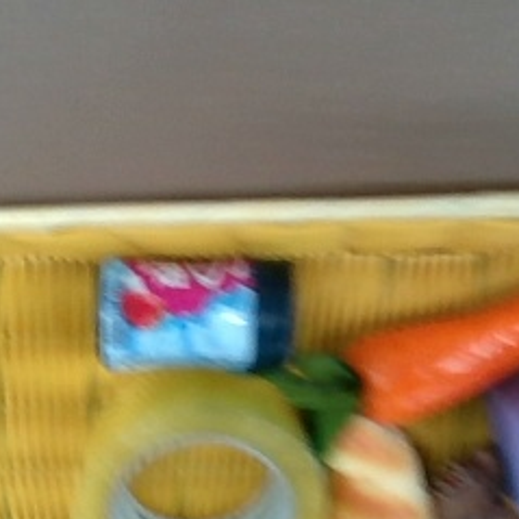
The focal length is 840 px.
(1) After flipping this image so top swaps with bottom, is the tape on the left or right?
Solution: Left.
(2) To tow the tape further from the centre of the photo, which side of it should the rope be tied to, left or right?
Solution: Left.
